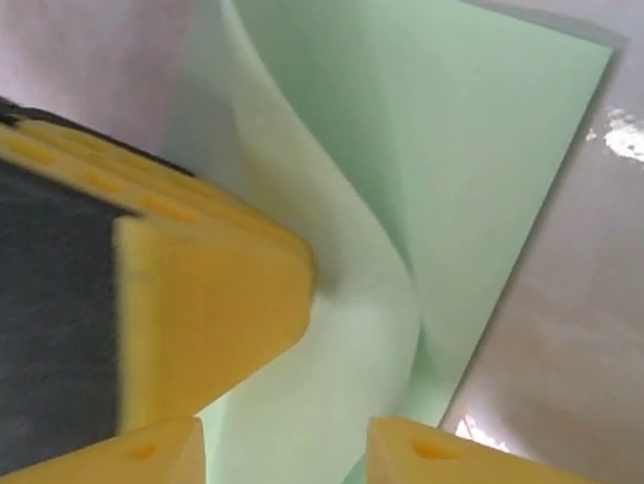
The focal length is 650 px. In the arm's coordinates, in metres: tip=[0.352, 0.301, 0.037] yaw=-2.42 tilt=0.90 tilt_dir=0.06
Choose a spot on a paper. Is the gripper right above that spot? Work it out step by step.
Paper: at (398, 119)
Going straight down, the gripper lands at: (402, 409)
Gap right in the picture: about 0.002 m
Gap up in the picture: about 0.051 m
Picture right, in the arm's axes = (cos(yaw), sin(yaw)) = (cos(-2.42), sin(-2.42)) = (-0.751, -0.661)
Picture up, in the arm's axes = (-sin(yaw), cos(yaw)) = (0.661, -0.751)
Move = gap right * picture right + gap up * picture up = 0.002 * (-0.751, -0.661) + 0.051 * (0.661, -0.751) = (0.032, -0.040) m
Goal = tip + move = (0.352, 0.301) + (0.032, -0.040) = (0.384, 0.261) m
Distance to move = sqrt(0.032^2 + (-0.040)^2) = 0.051 m
Lined up (within 0.02 m)? 0.051 >= 0.02, so no
